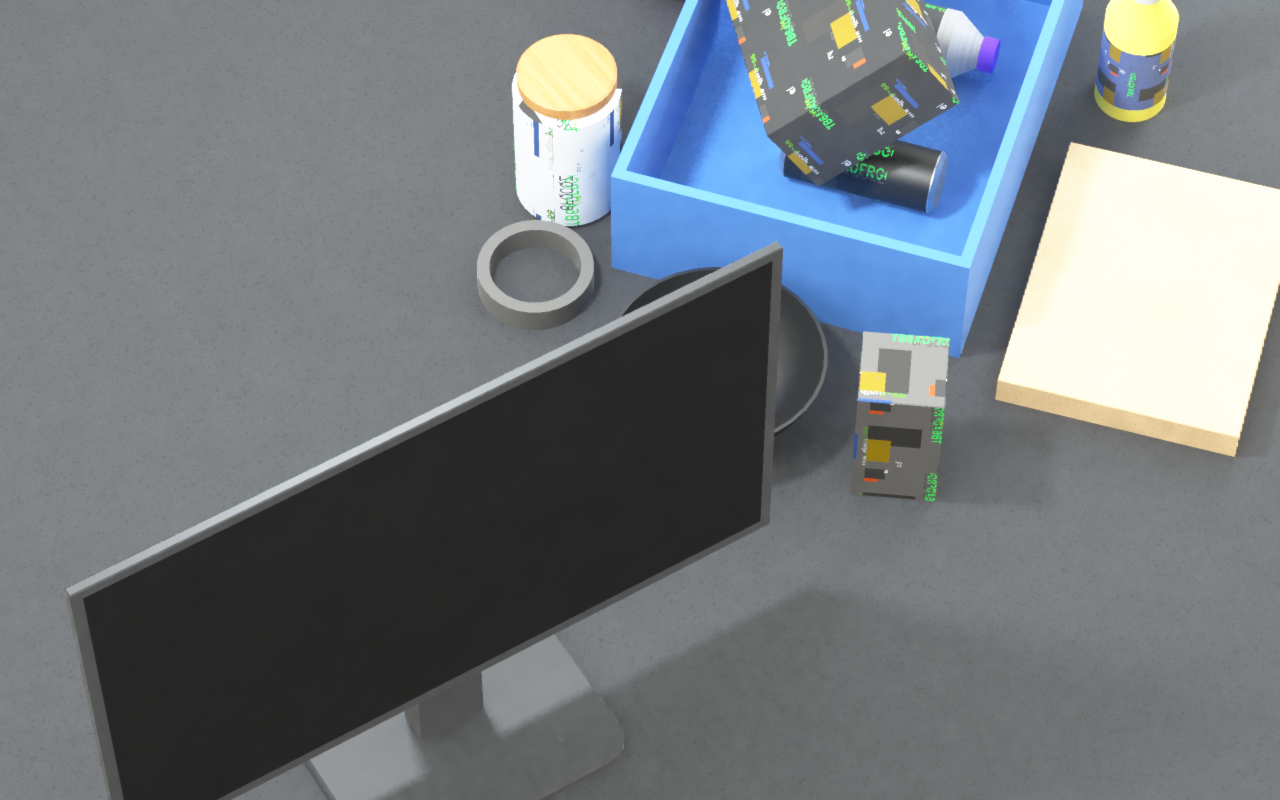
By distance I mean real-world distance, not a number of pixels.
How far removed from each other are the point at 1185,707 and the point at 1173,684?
0.072 ft

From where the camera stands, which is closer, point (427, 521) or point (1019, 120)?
point (427, 521)

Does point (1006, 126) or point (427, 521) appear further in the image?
point (1006, 126)

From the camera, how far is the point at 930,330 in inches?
128.79

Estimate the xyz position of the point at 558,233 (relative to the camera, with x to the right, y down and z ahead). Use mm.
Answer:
(-68, -138, 3333)

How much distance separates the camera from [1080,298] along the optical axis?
3289mm

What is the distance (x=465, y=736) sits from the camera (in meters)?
3.066

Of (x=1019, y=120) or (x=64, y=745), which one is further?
(x=1019, y=120)

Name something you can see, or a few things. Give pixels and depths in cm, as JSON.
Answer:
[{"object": "monitor", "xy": [442, 573], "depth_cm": 288.2}, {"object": "jar", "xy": [566, 128], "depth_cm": 325.8}]

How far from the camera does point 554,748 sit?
10.038ft

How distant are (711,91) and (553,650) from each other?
0.585 meters

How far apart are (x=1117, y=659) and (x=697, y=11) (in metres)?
0.665

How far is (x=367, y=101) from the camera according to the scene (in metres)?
3.447

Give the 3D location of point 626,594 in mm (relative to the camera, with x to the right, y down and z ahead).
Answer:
(-10, 148, 3053)

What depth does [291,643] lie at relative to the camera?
283.9cm

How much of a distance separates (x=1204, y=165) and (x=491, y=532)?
0.841 metres

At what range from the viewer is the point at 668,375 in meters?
2.855

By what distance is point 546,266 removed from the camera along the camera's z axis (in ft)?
10.968
